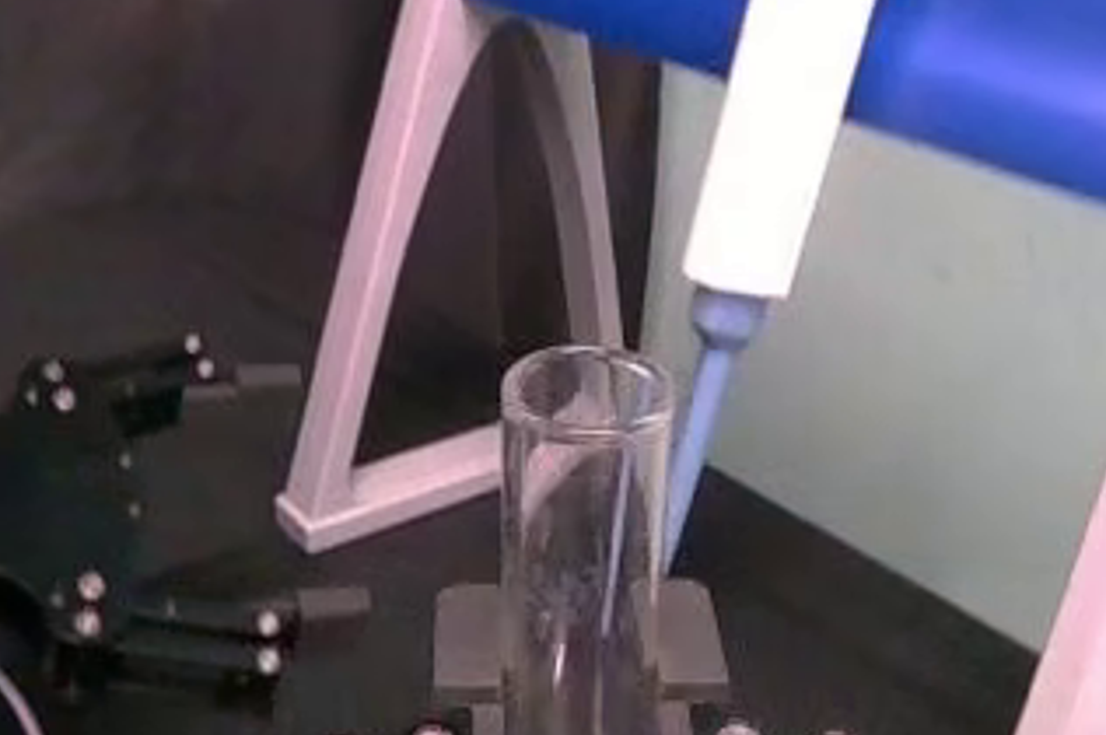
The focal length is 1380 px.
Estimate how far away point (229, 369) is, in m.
0.396
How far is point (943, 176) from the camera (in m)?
0.793
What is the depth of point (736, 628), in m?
0.488
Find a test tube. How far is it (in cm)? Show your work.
Position in the image: (582, 407)
Opposite edges: (505, 626), (652, 626)
Apparent size = 652 - 505 = 147 px
Physical size ≈ 1.5 cm
Distance = focal length × physical size / apparent size = 1380 × 1.5 / 147 = 14.1 cm
